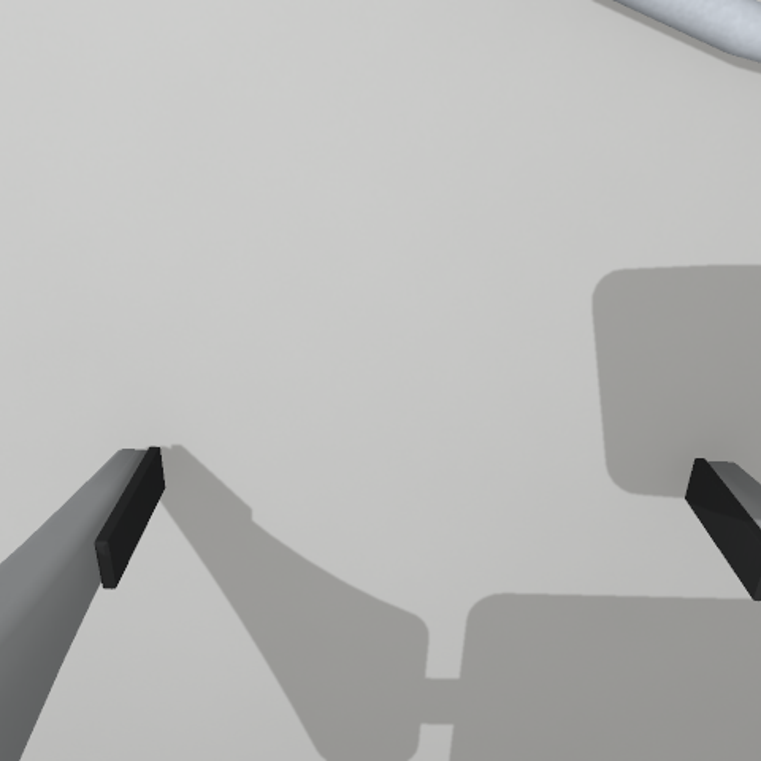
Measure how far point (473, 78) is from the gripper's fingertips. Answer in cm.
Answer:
6.4
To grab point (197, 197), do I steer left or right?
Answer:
left
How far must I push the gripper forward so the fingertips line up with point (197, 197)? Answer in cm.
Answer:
0.6
